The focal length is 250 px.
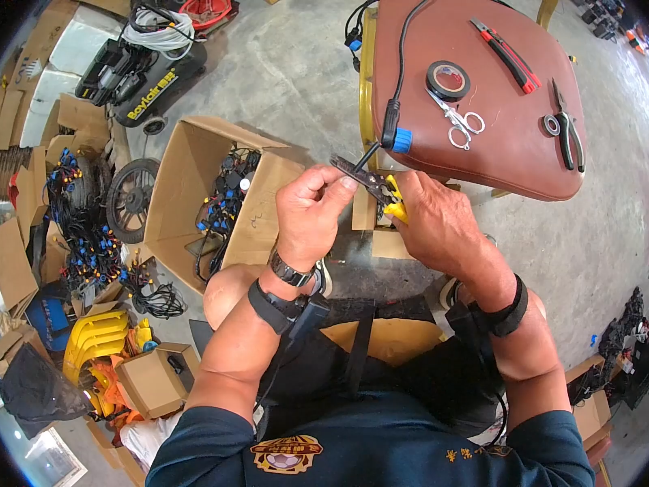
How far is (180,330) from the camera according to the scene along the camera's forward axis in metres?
1.043

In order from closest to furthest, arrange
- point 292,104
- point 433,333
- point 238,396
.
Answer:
point 238,396, point 433,333, point 292,104

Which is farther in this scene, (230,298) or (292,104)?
(292,104)

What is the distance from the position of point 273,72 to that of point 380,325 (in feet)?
2.949

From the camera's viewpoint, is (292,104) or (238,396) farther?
(292,104)

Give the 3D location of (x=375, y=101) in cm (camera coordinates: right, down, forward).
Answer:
(6.9, -19.5, 29.8)

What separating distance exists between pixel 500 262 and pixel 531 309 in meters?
0.078

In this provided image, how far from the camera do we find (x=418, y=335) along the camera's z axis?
477 mm

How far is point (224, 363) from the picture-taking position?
29.0 centimetres

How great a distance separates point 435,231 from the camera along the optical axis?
0.781ft

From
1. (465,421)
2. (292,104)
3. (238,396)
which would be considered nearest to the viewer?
(238,396)

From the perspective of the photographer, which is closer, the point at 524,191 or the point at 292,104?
the point at 524,191

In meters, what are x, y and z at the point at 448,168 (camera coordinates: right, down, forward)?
(0.164, -0.100, 0.291)

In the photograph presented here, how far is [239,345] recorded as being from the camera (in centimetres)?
29.1

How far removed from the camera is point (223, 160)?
2.650ft

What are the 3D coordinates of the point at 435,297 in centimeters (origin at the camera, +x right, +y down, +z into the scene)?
(35.3, 17.1, 72.5)

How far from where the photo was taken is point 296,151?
753 millimetres

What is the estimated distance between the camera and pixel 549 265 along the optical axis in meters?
0.632

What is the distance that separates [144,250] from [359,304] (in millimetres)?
952

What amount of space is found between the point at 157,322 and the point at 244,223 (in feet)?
3.443

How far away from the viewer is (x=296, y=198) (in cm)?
25.2

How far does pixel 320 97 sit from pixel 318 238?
26.69 inches

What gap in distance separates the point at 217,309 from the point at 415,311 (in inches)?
21.15
